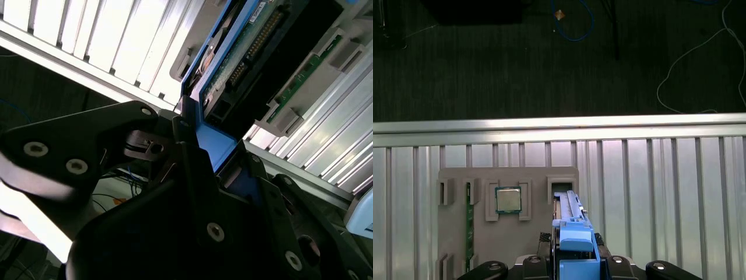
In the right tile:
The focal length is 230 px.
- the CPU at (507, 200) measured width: 4 centimetres.
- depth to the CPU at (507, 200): 32 centimetres.
